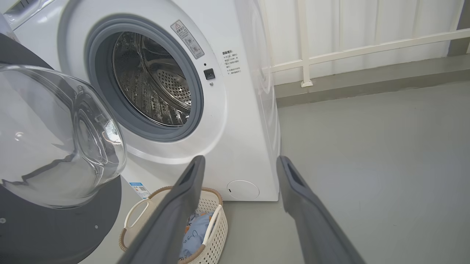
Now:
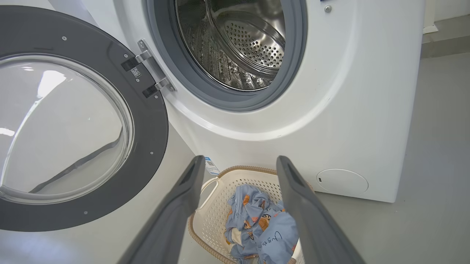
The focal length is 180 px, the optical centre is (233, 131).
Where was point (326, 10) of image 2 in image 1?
[210, 84]
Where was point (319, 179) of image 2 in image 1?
[229, 190]
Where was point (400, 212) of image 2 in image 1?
[281, 207]
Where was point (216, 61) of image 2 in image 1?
[149, 100]
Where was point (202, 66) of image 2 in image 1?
[136, 105]
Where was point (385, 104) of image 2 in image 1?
[249, 135]
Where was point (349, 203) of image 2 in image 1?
[251, 206]
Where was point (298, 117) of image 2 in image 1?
[207, 145]
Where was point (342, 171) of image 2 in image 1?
[240, 181]
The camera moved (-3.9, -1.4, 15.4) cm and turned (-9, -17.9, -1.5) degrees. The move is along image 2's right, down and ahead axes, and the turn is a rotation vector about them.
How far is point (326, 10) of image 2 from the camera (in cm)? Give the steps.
Same point in image 1: (210, 84)
Lens distortion: small
Without the rotation = (210, 84) rotated by (9, 17.9, 1.5) degrees = (269, 51)
Shift in x = 269 - 326 = -57 px
Pixels from centre = 269 - 233 = 36 px
Depth = (focal length * move right - pixels from centre * move ahead) / shift = (180 * (-3.9) - 36 * 15.4) / (-57) = (-702 - 554.4) / (-57) = -1256.4 / (-57) = 22.0 cm
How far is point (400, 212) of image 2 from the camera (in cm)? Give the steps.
Same point in image 1: (281, 207)
Lens distortion: too large to triangulate
Estimated depth ~ 37.4 cm
